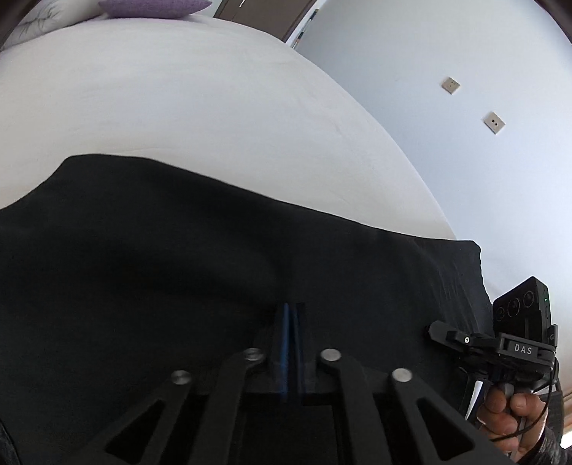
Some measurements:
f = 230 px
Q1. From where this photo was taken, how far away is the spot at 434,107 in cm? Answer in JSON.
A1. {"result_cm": 111.8}

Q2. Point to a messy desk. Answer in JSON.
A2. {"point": null}

